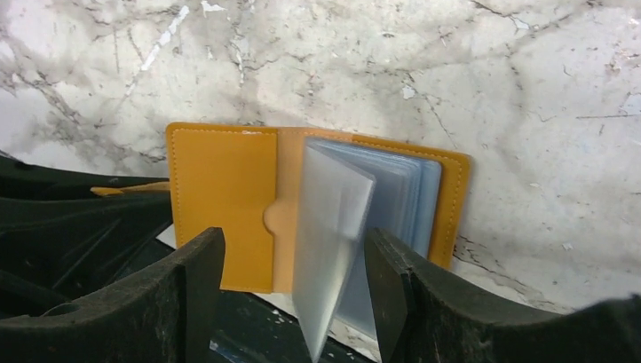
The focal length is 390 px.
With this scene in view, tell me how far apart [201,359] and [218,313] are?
18.1 centimetres

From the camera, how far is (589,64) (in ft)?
0.466

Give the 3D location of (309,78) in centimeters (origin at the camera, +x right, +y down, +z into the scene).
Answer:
(-0.6, -5.4, 20.2)

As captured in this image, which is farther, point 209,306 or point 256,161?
point 256,161

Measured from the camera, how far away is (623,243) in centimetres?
14.9

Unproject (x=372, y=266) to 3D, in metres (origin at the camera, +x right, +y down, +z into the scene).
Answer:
(0.018, 0.030, 0.136)

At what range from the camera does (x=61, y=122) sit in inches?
13.46

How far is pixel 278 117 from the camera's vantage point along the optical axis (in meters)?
0.218

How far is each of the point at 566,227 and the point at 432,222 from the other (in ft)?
0.173

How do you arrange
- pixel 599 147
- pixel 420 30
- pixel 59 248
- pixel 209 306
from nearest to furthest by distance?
pixel 209 306, pixel 599 147, pixel 420 30, pixel 59 248

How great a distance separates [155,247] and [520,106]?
0.905 feet

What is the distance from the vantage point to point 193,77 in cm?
24.5

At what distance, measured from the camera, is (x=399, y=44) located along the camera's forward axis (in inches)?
6.89

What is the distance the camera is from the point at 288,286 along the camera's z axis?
228 mm

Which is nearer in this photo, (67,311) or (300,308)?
(67,311)

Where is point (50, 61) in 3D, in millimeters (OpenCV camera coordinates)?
(-235, -104, 328)

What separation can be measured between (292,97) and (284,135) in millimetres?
23

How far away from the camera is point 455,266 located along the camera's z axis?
0.607ft

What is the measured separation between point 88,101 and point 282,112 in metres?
0.198

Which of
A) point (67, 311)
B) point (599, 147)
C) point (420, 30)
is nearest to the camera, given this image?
point (67, 311)

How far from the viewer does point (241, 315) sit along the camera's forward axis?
274 millimetres

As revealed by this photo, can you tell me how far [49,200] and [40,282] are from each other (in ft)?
0.139

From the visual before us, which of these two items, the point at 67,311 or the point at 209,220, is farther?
the point at 209,220
